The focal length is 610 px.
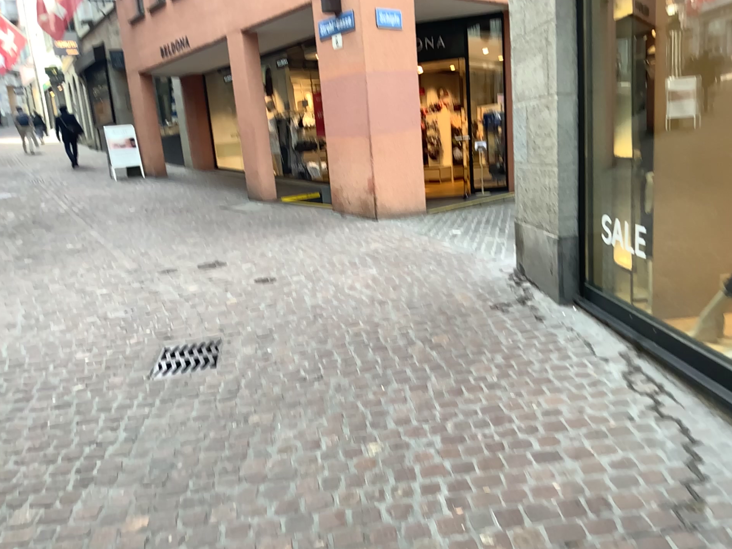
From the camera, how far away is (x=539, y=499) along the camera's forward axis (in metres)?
2.16

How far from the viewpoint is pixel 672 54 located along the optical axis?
384 centimetres

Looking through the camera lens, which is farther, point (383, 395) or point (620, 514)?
point (383, 395)

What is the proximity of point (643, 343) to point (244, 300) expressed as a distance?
9.48ft

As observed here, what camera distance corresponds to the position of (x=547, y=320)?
3.90 metres

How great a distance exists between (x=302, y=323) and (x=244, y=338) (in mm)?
410

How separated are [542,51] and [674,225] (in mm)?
1435

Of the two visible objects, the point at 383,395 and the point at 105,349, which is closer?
the point at 383,395

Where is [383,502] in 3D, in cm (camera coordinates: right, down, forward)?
(6, 83, 222)

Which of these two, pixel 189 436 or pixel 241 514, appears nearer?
pixel 241 514

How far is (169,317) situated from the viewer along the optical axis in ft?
15.0

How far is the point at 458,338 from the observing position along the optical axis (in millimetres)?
3733

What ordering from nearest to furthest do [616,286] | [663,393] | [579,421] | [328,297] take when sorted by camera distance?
[579,421]
[663,393]
[616,286]
[328,297]

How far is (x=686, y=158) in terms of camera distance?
397 cm

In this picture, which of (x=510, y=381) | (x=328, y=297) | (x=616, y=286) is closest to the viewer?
(x=510, y=381)

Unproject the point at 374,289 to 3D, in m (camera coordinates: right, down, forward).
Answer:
(0.07, 0.11, 4.84)

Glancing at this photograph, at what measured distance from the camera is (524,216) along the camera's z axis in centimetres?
464

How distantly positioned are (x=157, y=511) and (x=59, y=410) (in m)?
1.20

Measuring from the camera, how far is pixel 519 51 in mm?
4505

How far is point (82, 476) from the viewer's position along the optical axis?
8.36 feet

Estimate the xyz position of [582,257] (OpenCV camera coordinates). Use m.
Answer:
(1.44, -0.12, 4.10)

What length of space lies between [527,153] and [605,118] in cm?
73

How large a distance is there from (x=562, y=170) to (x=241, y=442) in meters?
2.62
